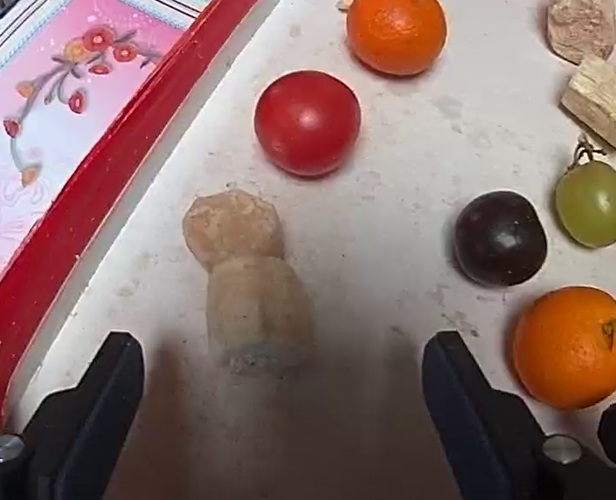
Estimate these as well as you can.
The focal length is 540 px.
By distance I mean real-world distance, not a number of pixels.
Question: Quick check: how far is point (201, 119) from point (361, 299)?
Answer: It comes to 7.8 cm.

Question: Checking: how far is point (63, 162) from my camera right now?
Answer: Looks like 15.8 cm.

Question: Can you see whether point (1, 354) or point (39, 429) is farther from the camera?
Answer: That would be point (1, 354).

Question: Is point (473, 370) or point (201, 119) the nearer one?
Answer: Point (473, 370) is the nearer one.

Question: How far away does point (361, 299) sit from the point where this was shot?
Answer: Roughly 14.9 cm from the viewpoint.

